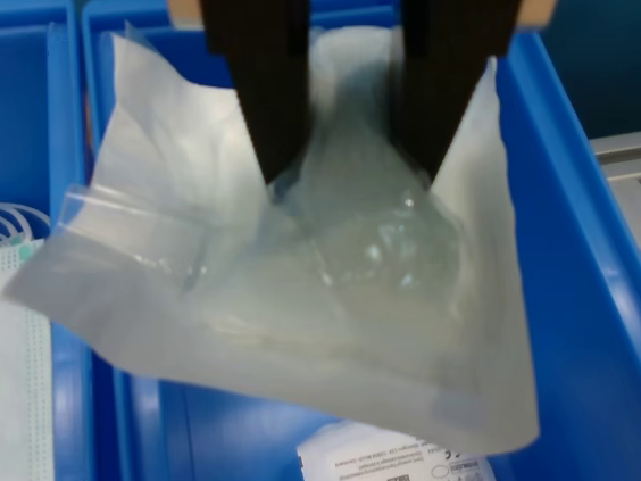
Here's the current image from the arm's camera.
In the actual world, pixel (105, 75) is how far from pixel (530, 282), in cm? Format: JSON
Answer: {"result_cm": 16.1}
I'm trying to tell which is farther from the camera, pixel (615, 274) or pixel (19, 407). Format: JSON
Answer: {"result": "pixel (19, 407)"}
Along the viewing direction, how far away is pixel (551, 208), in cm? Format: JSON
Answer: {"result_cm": 22.9}
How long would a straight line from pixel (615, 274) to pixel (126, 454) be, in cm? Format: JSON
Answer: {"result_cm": 14.4}
